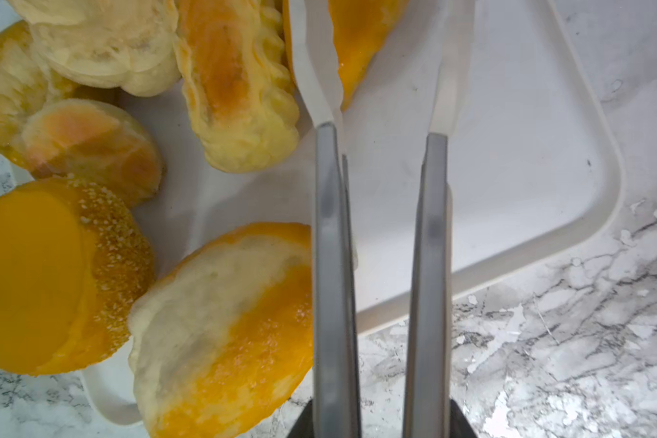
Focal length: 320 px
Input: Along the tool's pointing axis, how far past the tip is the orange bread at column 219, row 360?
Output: Estimated 0.043 m.
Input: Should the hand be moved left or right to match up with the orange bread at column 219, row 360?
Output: left
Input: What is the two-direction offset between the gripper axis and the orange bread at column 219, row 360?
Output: Move the gripper 0.071 m to the left and 0.027 m down.
